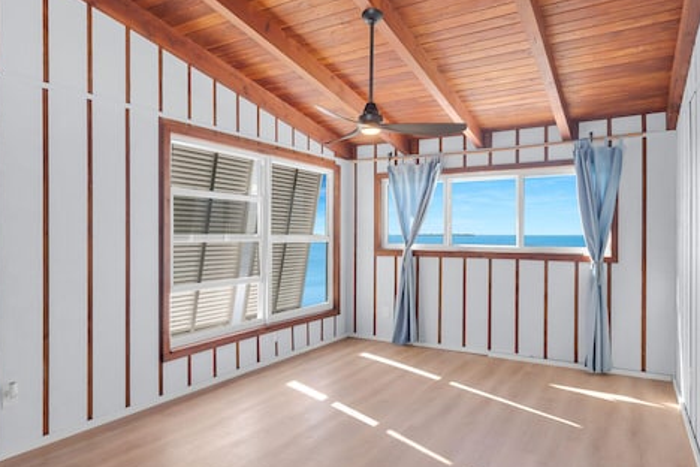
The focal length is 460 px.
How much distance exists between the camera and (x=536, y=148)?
489cm

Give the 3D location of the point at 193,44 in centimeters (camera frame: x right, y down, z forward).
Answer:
(-132, -159, 384)

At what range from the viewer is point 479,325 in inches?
203

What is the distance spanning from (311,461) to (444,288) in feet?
9.91

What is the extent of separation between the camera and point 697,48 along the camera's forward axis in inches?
111

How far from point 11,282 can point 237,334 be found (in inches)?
78.5

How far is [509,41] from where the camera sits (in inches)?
141

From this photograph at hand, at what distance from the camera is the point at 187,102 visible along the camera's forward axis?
3.84 metres

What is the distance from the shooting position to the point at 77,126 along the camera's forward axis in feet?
10.1

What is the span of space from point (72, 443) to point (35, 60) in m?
2.45

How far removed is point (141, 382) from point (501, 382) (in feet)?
10.1

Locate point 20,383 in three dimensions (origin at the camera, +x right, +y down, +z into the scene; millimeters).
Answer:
(-2028, 924, 2798)

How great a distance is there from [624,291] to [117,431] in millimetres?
4532

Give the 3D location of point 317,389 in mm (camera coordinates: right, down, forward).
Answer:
(-279, 1354, 3992)

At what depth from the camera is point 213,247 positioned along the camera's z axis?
427 centimetres

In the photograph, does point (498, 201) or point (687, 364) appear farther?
point (498, 201)

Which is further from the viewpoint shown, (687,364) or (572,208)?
(572,208)

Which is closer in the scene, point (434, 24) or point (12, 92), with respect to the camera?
point (12, 92)

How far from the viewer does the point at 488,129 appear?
5.12 metres

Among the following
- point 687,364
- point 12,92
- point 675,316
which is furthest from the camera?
point 675,316

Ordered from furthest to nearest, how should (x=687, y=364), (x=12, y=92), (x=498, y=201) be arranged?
(x=498, y=201), (x=687, y=364), (x=12, y=92)

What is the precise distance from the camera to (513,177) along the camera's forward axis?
5064mm

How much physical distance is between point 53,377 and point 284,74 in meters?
3.08
